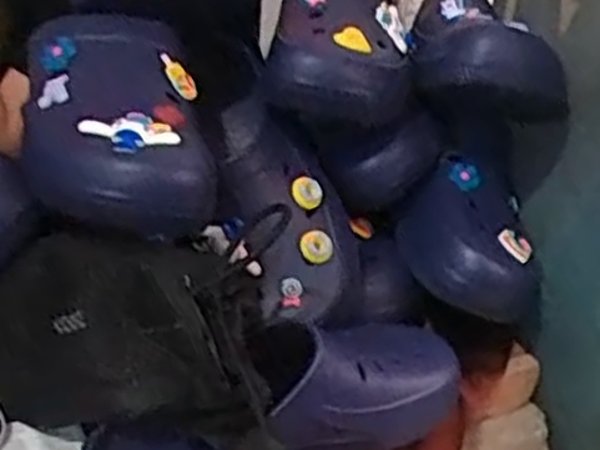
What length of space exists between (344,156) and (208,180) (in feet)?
0.534

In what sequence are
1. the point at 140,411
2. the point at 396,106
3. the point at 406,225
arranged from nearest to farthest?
the point at 140,411
the point at 396,106
the point at 406,225

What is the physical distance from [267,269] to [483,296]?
0.561 ft

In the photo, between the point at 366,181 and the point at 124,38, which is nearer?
the point at 124,38

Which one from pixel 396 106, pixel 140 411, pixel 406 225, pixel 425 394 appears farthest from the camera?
pixel 406 225

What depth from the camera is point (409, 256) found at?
76.3 cm

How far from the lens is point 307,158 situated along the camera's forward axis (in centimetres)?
68.8

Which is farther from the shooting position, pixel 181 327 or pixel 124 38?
pixel 124 38

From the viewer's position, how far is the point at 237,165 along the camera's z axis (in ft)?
2.106

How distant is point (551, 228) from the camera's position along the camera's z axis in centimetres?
72.8

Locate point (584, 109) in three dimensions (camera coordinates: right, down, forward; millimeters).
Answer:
(216, -88, 682)

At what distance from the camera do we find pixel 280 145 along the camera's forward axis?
0.665 m

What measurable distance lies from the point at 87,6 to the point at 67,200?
160 mm

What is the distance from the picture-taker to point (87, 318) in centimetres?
54.1

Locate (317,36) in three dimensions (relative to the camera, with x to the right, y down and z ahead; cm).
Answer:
(1.3, -13.5, 65.5)

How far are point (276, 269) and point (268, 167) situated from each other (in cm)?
7.6

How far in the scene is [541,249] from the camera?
0.737 metres

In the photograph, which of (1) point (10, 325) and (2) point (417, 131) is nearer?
(1) point (10, 325)

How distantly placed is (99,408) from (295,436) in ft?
0.390

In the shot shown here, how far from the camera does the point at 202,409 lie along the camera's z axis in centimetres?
53.4

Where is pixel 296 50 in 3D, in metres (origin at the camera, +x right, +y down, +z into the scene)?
(-0.002, -0.124, 0.651)

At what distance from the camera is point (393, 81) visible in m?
0.664
